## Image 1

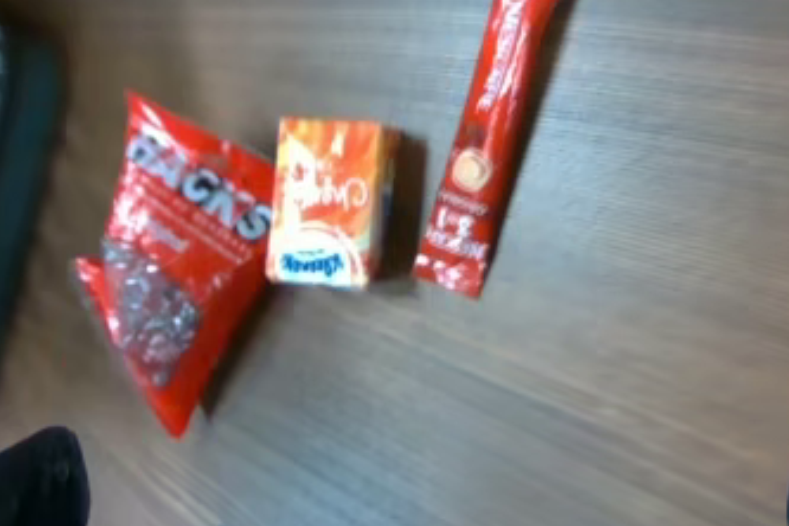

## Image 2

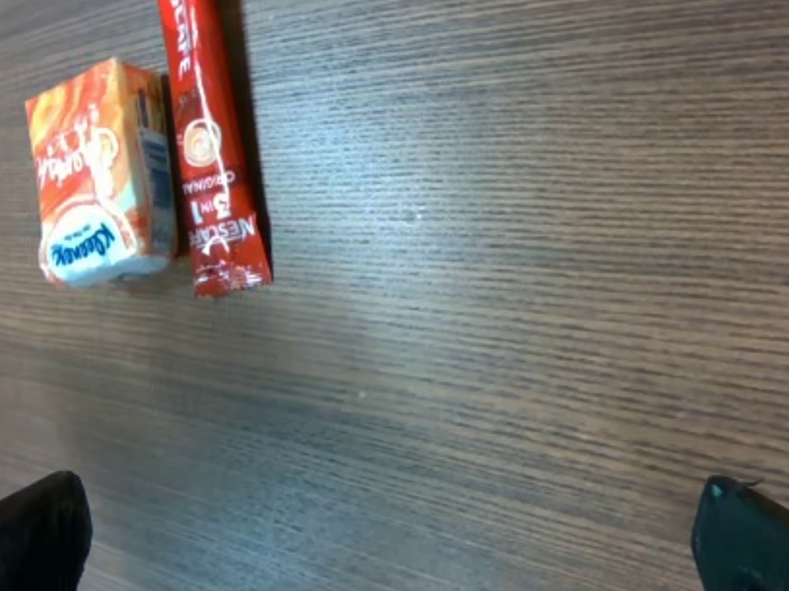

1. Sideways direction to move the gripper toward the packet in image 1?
Left.
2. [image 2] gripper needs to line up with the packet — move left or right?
Left.
